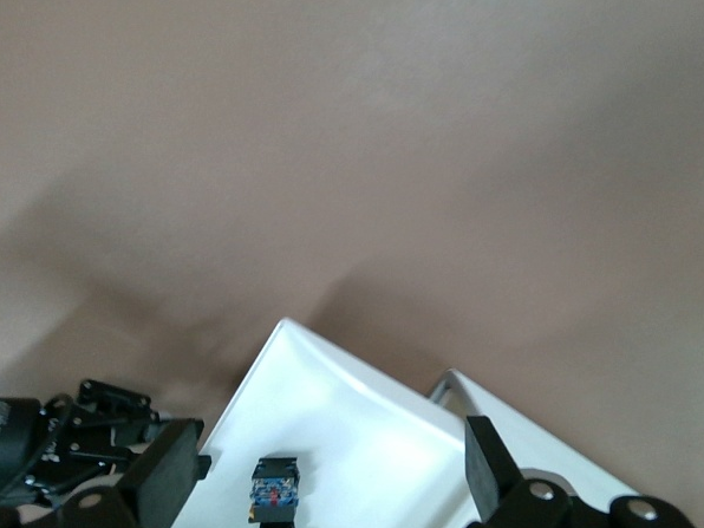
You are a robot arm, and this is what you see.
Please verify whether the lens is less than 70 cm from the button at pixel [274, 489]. Yes
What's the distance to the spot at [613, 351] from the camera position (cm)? About 45.8 cm
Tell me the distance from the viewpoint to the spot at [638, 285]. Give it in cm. About 44.7 cm
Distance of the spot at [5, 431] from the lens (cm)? About 31.8 cm
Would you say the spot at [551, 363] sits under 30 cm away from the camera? No
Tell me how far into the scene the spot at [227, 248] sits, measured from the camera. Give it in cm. About 43.0 cm
